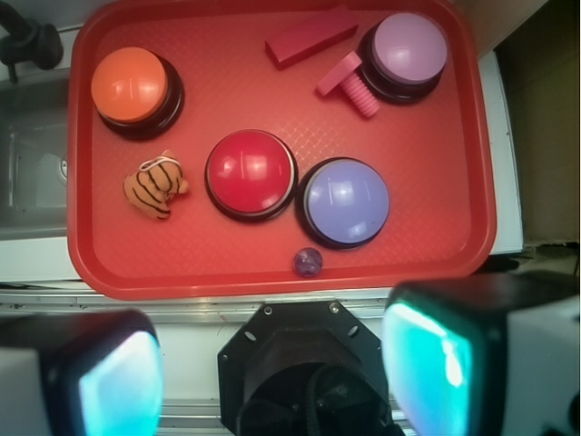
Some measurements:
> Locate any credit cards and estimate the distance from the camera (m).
not in this picture
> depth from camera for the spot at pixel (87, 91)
approx. 0.289 meters
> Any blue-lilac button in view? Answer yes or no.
yes
